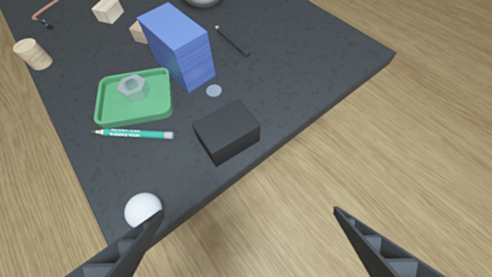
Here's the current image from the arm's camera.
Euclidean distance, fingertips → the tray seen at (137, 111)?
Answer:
29.6 centimeters
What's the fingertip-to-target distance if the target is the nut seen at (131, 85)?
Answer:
33.4 centimeters
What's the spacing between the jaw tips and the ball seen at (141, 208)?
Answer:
16.8 centimeters
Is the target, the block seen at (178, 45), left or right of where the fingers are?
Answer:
Left
